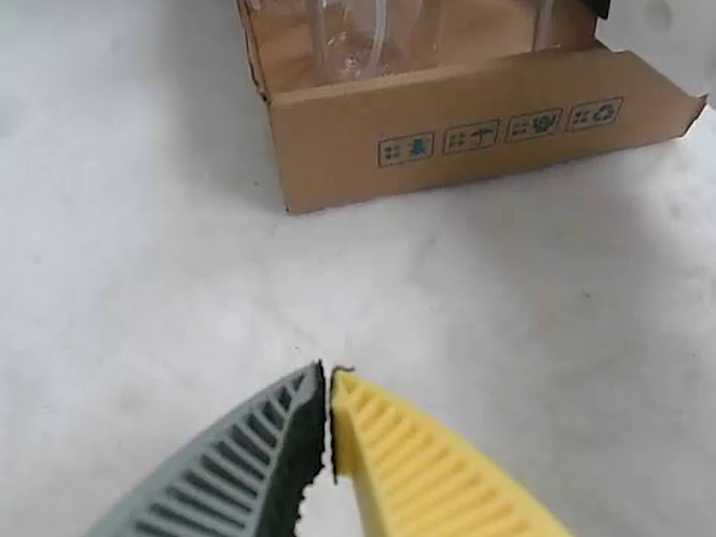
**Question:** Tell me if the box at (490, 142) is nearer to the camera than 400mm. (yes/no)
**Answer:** yes

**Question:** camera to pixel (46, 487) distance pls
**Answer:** 20.3cm

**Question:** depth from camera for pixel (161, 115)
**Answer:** 29.1cm

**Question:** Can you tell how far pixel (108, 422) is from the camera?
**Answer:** 21.2cm

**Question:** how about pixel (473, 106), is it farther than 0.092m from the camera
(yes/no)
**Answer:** yes

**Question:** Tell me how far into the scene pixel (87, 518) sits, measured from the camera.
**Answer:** 19.9cm

